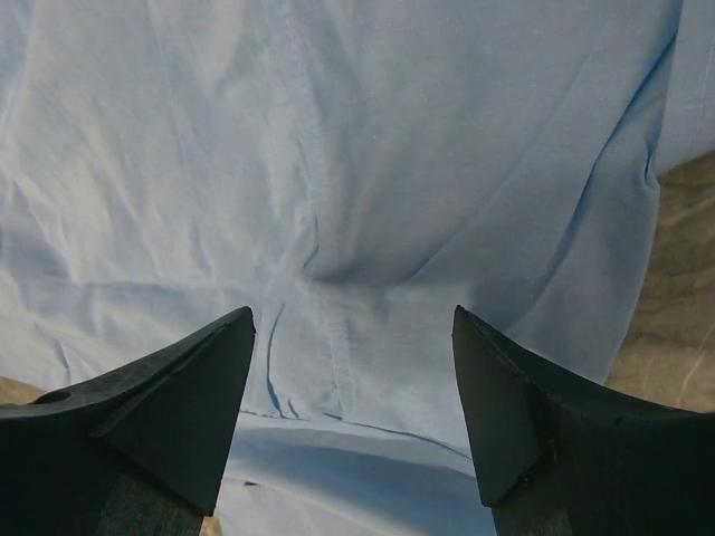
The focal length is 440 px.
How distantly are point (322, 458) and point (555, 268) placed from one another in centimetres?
15.4

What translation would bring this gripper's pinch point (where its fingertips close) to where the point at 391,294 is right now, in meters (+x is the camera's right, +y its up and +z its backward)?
(0.015, 0.008, -0.017)

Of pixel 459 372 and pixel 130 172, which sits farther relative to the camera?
pixel 130 172

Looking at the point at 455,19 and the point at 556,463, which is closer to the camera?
the point at 556,463

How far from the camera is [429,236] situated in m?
0.149

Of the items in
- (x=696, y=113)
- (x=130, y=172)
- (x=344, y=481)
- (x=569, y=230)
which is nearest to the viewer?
(x=696, y=113)

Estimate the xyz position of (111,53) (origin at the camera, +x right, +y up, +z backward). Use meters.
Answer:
(-0.096, 0.080, -0.163)

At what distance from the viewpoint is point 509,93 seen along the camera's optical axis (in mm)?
122

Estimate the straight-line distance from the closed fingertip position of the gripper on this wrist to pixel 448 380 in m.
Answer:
0.049

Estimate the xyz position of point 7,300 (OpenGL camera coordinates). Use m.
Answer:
(-0.225, -0.022, -0.271)

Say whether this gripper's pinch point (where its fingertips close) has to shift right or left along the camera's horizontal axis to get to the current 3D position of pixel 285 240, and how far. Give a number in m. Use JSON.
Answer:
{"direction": "left", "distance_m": 0.026}

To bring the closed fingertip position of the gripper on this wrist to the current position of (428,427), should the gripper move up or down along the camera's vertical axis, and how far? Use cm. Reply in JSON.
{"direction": "down", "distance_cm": 4.9}

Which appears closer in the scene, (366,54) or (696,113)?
(696,113)

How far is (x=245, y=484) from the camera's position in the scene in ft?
0.870

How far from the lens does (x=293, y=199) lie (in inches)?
6.42

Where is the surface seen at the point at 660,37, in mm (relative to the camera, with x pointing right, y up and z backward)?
(71, 55, -105)

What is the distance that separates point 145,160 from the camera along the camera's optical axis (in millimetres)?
180

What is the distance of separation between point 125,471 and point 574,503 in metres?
0.071

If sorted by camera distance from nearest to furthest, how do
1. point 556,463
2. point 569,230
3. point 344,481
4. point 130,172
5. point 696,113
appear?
point 556,463, point 696,113, point 569,230, point 130,172, point 344,481

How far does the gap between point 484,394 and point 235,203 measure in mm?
120

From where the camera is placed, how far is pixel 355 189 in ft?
0.497

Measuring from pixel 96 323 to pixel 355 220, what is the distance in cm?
17.1

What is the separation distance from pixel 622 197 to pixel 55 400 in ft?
0.464

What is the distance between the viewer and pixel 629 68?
11.0 cm

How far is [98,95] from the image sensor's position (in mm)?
172

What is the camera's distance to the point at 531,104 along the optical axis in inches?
4.78

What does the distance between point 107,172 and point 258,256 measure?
0.077 meters
